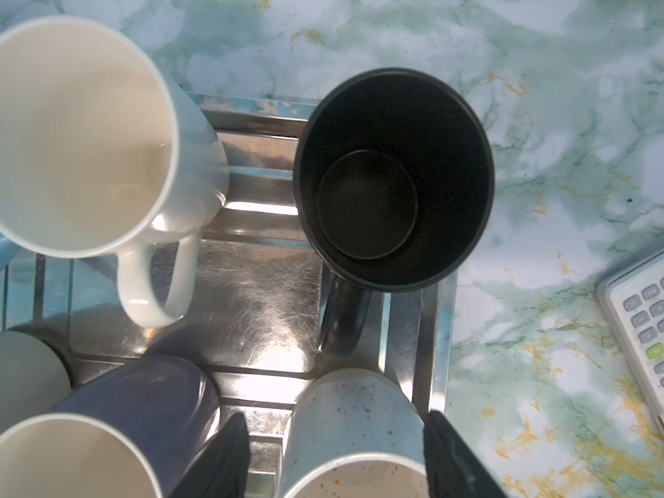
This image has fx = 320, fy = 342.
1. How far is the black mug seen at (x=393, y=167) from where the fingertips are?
approx. 16.6 centimetres
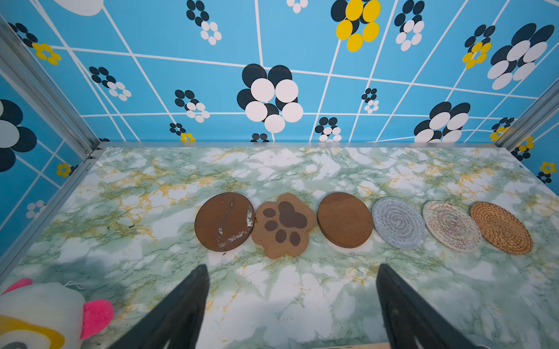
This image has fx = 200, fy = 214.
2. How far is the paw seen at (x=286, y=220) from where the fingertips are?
approx. 30.0 centimetres
